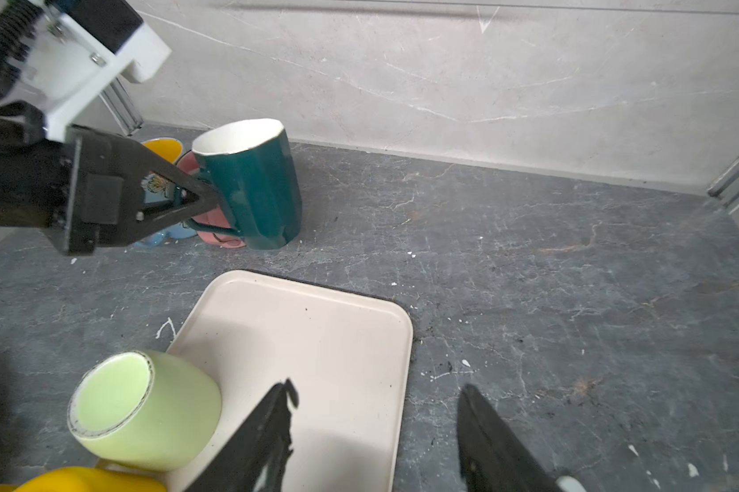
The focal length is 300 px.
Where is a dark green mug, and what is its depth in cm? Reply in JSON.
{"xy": [243, 155], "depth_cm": 24.8}
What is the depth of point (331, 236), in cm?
45.2
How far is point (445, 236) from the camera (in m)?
0.447
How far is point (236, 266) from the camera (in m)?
0.424
